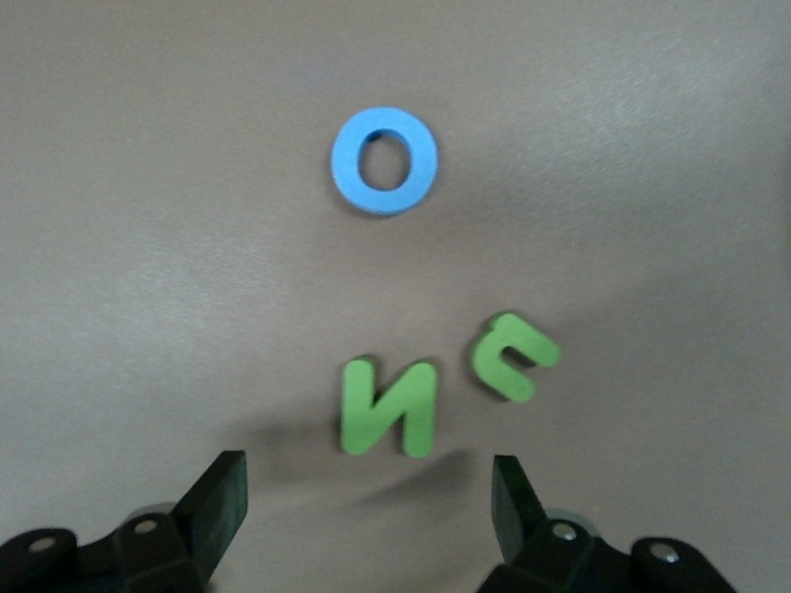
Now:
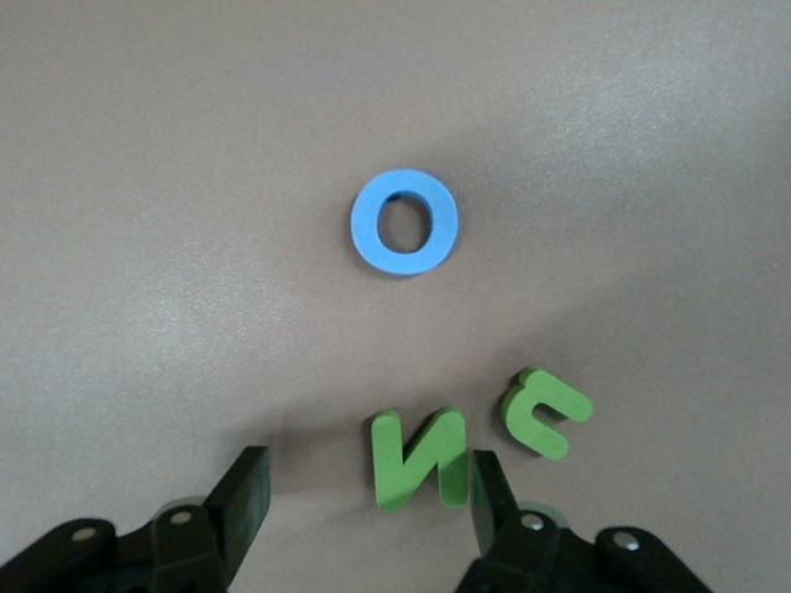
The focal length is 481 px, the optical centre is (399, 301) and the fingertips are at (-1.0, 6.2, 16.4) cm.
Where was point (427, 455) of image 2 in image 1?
[395, 403]
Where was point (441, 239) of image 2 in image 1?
[420, 179]
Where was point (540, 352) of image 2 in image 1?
[512, 297]
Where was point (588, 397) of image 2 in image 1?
[556, 342]
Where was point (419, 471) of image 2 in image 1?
[386, 418]
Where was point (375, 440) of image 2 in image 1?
[346, 385]
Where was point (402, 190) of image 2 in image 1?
[383, 129]
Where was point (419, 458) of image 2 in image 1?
[388, 406]
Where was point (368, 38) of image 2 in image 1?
out of view
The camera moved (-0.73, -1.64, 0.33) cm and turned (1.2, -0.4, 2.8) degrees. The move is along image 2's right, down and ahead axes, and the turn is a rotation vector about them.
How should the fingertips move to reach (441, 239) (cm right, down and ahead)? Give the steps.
Match in image 1: (420, 179)
Lens distortion: small
Without the rotation = (420, 179) rotated by (-1.2, 0.4, -2.8) degrees = (418, 189)
Disparity in y = 189 - 239 = -50 px
Pixels from centre = 189 - 301 = -112 px
Depth = (focal length * move down - pixels from centre * move ahead) / disparity = (481 * (-1.64) - (-112) * 0.33) / (-50) = (-788.84 - (-36.96)) / (-50) = -751.88 / (-50) = 15.0 cm
Right of the camera = (x - centre x) * depth / focal length = (441 - 399) * 15.0 / 481 = 1.3 cm
Down from the camera = (y - centre y) * depth / focal length = (239 - 301) * 15.0 / 481 = -1.9 cm
Offset = (right, down, depth) - fingertips = (1.3, -1.9, 15.0) - (-1.0, 6.2, 16.4) = (2.3, -8.1, -1.4) cm
Between the fingers? no
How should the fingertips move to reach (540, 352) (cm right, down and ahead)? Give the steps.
Match in image 1: (512, 297)
Lens distortion: small
Without the rotation = (512, 297) rotated by (-1.2, 0.4, -2.8) degrees = (515, 301)
Disparity in y = 301 - 352 = -51 px
Pixels from centre = 301 - 301 = 0 px
Depth = (focal length * move down - pixels from centre * move ahead) / disparity = (481 * (-1.64) - 0 * 0.33) / (-51) = (-788.84 - 0) / (-51) = -788.84 / (-51) = 15.5 cm
Right of the camera = (x - centre x) * depth / focal length = (540 - 399) * 15.5 / 481 = 4.5 cm
Down from the camera = (y - centre y) * depth / focal length = (352 - 301) * 15.5 / 481 = 1.6 cm
Offset = (right, down, depth) - fingertips = (4.5, 1.6, 15.5) - (-1.0, 6.2, 16.4) = (5.5, -4.6, -0.9) cm
Between the fingers? no
